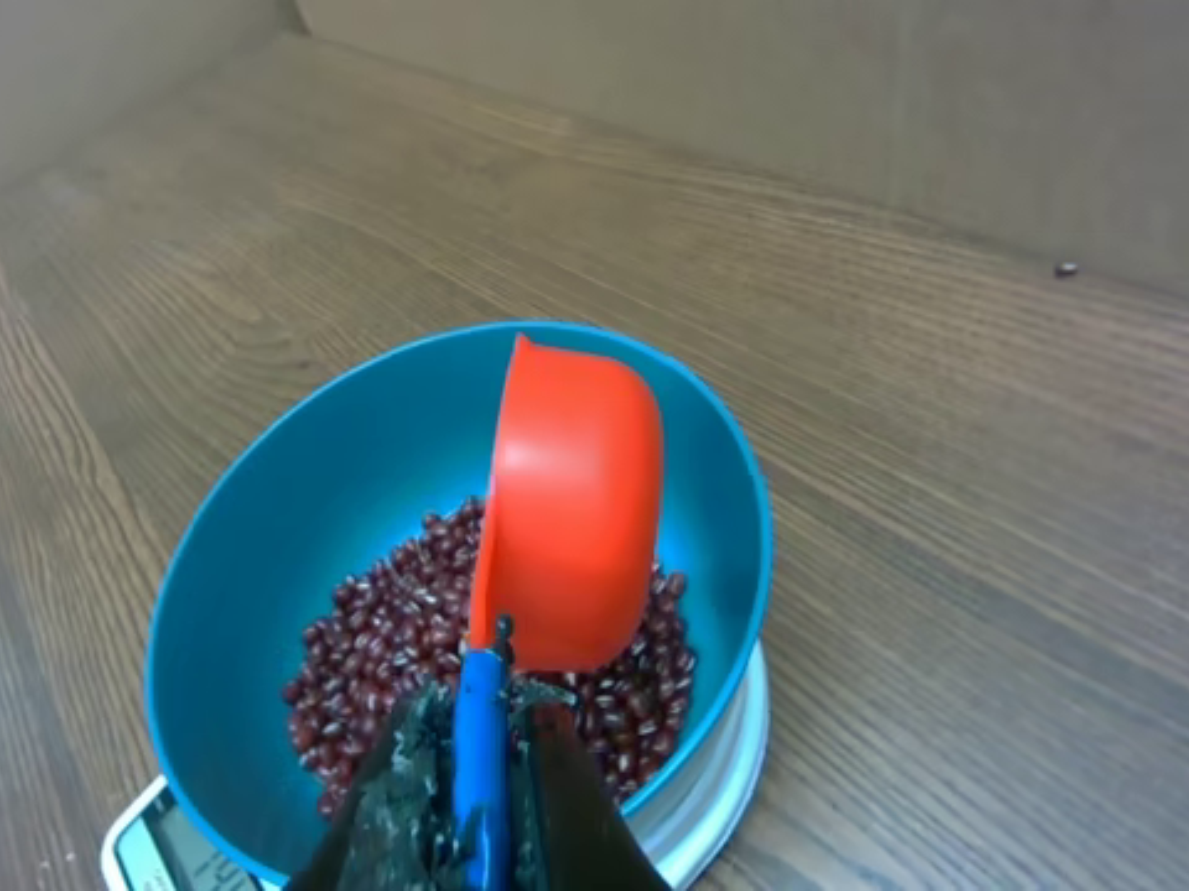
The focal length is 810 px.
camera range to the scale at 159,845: 10.7in
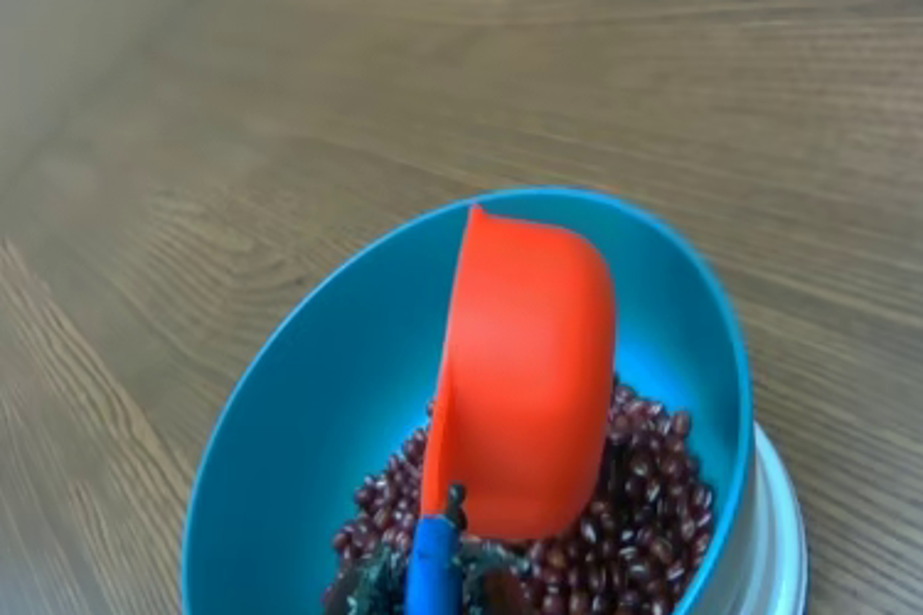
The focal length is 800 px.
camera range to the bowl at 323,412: 11.1in
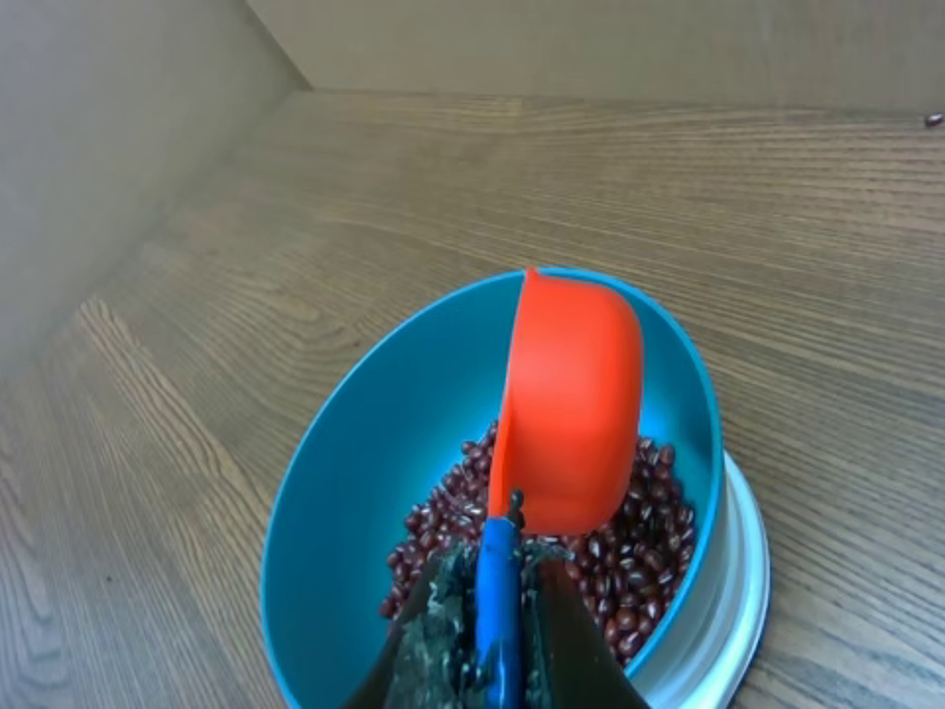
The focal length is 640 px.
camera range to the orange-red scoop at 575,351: 5.5in
